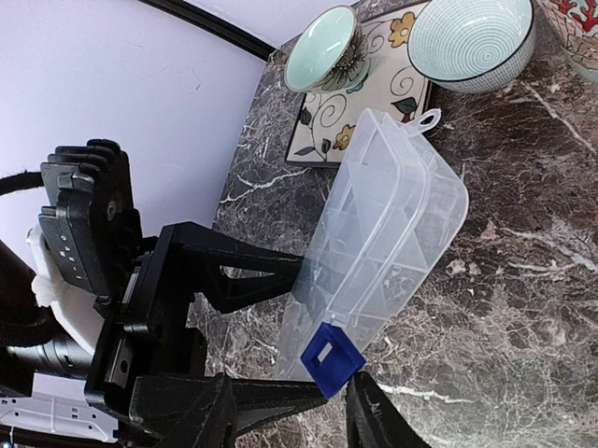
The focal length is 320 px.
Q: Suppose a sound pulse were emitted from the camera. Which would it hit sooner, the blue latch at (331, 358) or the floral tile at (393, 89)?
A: the blue latch
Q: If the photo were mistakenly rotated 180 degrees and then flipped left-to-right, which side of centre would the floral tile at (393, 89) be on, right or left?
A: right
